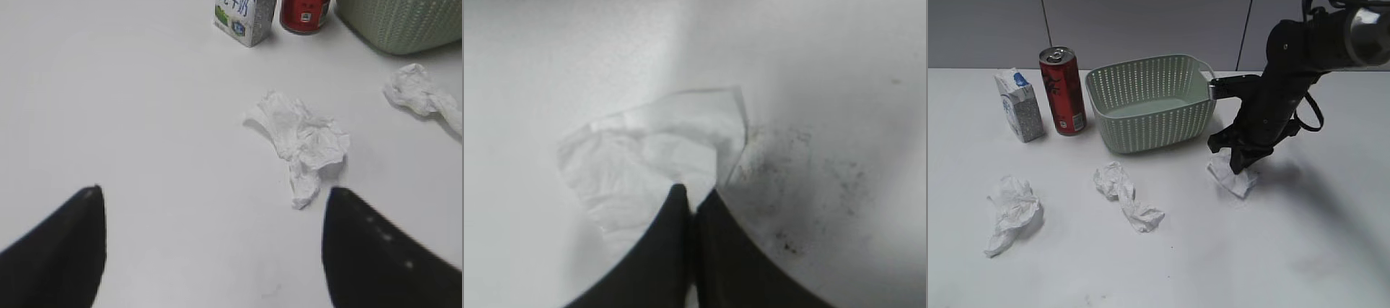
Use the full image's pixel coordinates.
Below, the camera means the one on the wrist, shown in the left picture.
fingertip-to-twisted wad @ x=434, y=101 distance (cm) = 40.4
